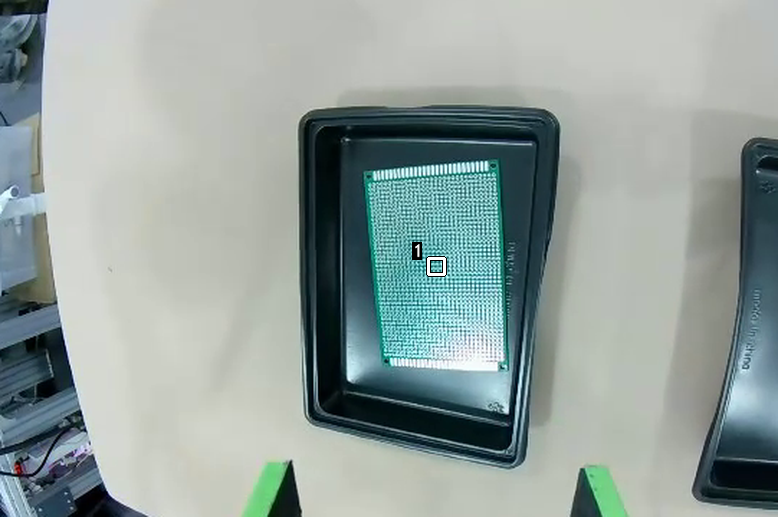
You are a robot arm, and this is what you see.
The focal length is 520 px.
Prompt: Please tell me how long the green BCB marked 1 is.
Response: 0.120m

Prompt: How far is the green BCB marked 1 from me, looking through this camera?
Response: 0.293m

